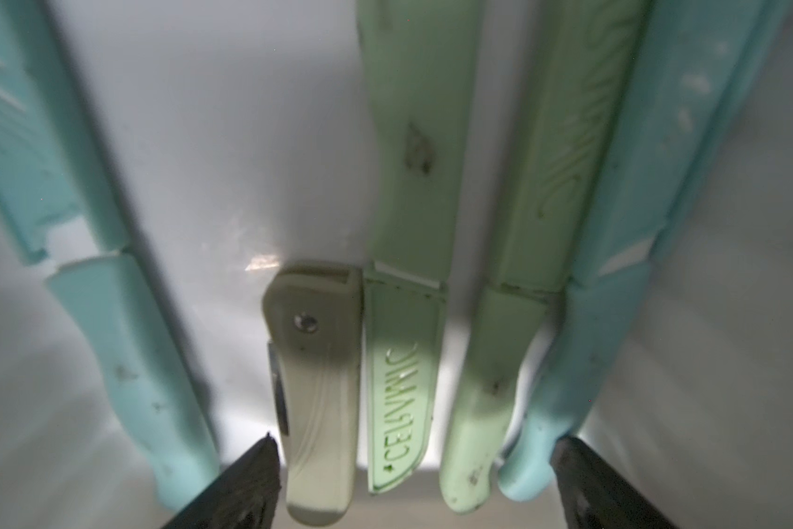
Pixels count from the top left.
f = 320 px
Query: I wonder which is closer to the gripper fingertips, the teal knife at (133, 360) or the beige folding knife at (319, 414). Reply in plain English.
Result: For the teal knife at (133, 360) versus the beige folding knife at (319, 414), the item nearer the tool tip is the beige folding knife.
Query: Work out how the tool tip must move in its own frame to touch the green sheathed knife at (401, 389). [inches] Reply in plain English.
Result: My fingers reach the green sheathed knife at (401, 389) once I move 0.2 inches to the left, 1.1 inches up and 0.1 inches back.
